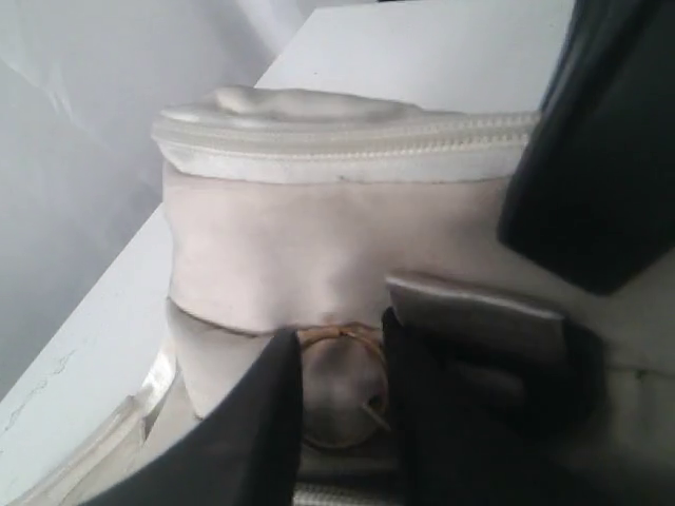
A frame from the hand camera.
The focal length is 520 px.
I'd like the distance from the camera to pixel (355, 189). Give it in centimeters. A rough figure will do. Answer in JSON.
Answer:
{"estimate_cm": 11}
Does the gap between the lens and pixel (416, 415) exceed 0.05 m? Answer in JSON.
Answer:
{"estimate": true}
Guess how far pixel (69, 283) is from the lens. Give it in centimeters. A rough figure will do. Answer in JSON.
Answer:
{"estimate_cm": 49}
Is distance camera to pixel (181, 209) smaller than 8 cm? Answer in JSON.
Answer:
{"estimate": false}
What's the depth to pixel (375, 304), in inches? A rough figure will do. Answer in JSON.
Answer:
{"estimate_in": 5}
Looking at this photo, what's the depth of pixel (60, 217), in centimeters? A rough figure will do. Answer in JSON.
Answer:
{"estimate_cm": 47}
